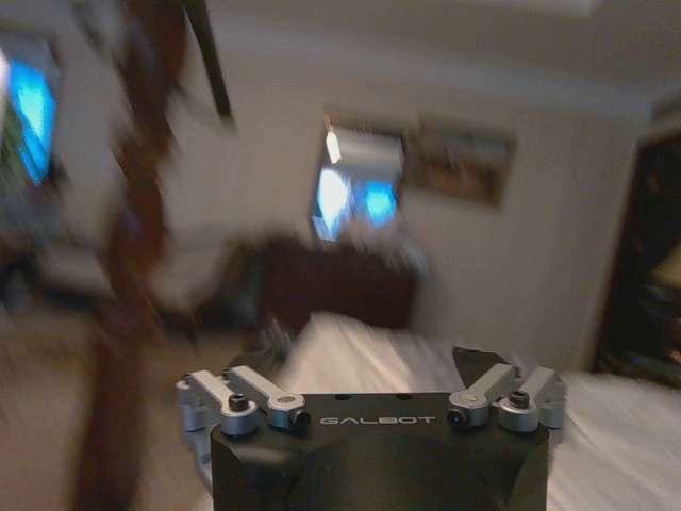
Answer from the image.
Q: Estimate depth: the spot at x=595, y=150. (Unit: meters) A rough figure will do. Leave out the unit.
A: 3.3
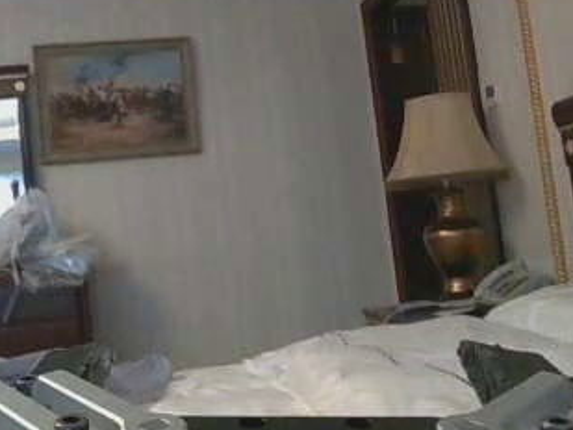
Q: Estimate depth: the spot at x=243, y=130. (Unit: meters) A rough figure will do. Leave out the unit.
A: 3.8
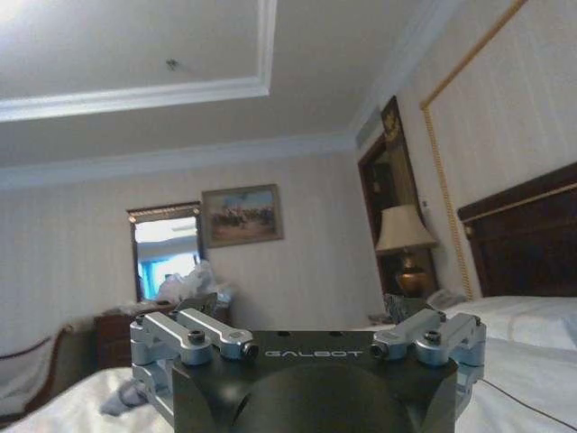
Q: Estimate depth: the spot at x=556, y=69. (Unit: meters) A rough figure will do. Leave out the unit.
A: 1.4
